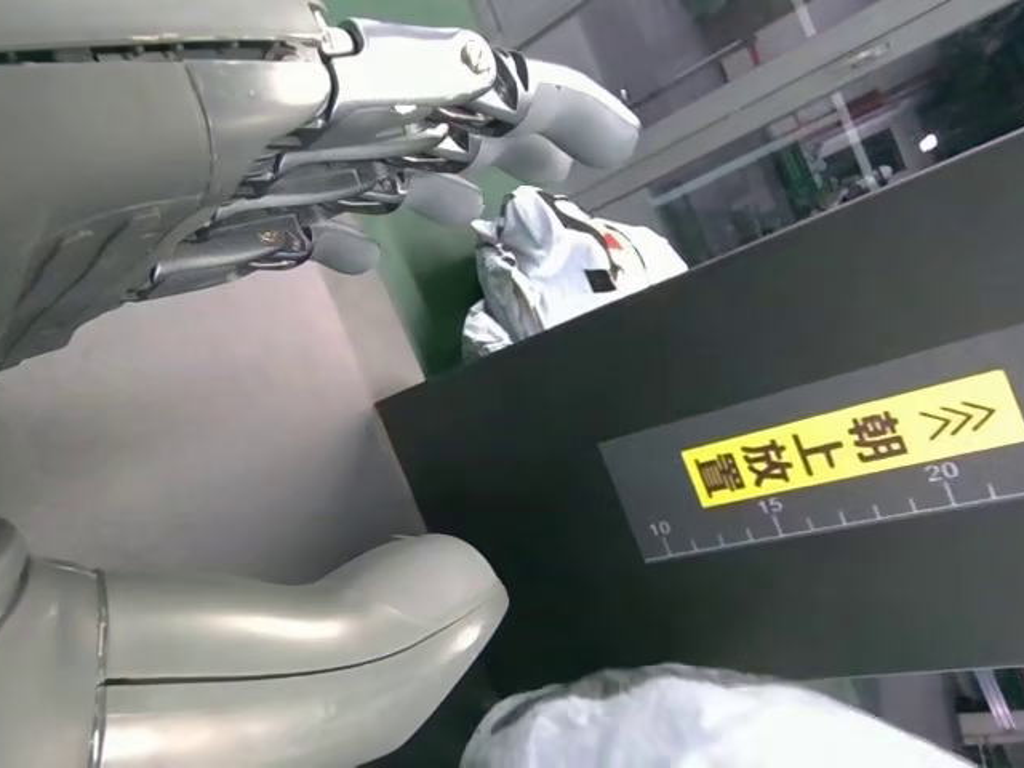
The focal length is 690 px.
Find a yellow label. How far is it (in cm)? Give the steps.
Position in the image: (938, 423)
Edges: (848, 408), (862, 474)
Apparent size = sqrt((862 - 848)**2 + (474 - 408)**2) = 67 px
Actual size ~ 2.2 cm
Distance from the camera = focal length * actual size / apparent size = 690 * 2.2 / 67 = 22.7 cm
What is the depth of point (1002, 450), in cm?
20.2
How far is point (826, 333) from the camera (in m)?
0.220
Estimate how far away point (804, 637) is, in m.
0.245
